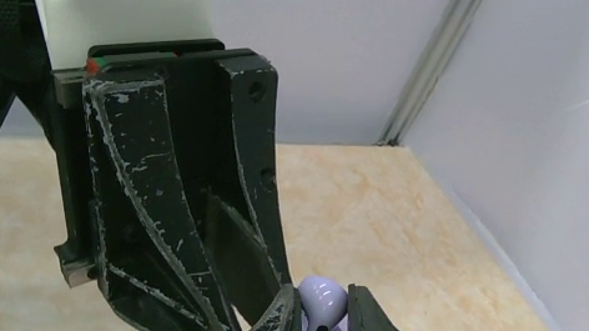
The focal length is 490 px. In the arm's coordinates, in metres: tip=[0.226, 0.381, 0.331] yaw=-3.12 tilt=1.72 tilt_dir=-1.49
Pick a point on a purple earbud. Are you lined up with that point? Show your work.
Purple earbud: pixel (322, 297)
Where the gripper would land if lowered vertically: (330, 296)
Error right in the picture ≈ -0.004 m
Error up in the picture ≈ -0.007 m
Picture right, in the arm's axes = (cos(yaw), sin(yaw)) = (cos(-3.12), sin(-3.12)) = (-1.000, -0.022)
Picture up, in the arm's axes = (-sin(yaw), cos(yaw)) = (0.022, -1.000)
Move = error right * picture right + error up * picture up = -0.004 * (-1.000, -0.022) + (-0.007) * (0.022, -1.000) = (0.004, 0.007) m
Goal = tip + move = (0.226, 0.381) + (0.004, 0.007) = (0.230, 0.388) m
Length of the move = sqrt(0.004^2 + 0.007^2) = 0.008 m
Lined up (within 0.02 m)? 0.008 < 0.02, so yes
